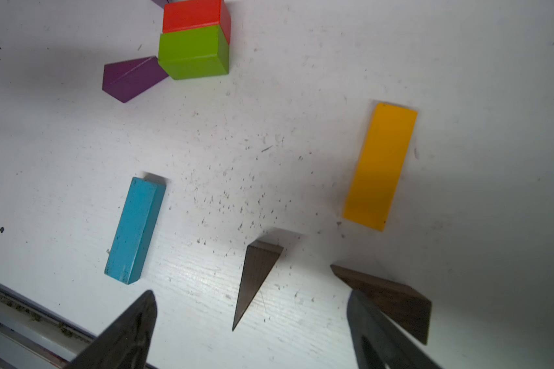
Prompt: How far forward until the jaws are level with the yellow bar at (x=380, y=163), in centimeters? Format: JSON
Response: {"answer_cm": 9.2}

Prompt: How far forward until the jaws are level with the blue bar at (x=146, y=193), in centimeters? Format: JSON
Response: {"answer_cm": 11.6}

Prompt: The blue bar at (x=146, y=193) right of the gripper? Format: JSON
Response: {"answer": false}

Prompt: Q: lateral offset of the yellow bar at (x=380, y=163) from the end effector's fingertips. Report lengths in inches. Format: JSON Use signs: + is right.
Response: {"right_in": 3.8}

